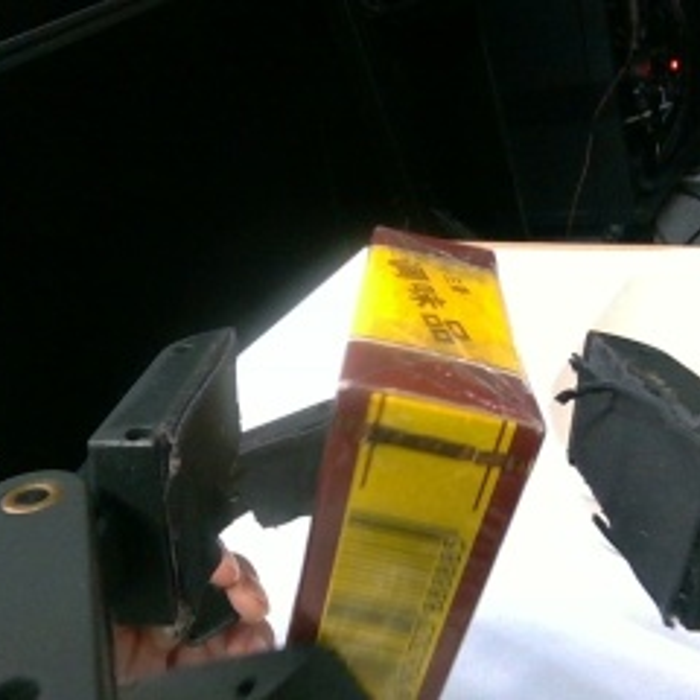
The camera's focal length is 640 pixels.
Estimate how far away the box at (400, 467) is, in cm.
7.6
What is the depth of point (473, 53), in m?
1.380
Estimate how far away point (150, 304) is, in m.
1.167
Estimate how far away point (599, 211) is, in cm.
168.7
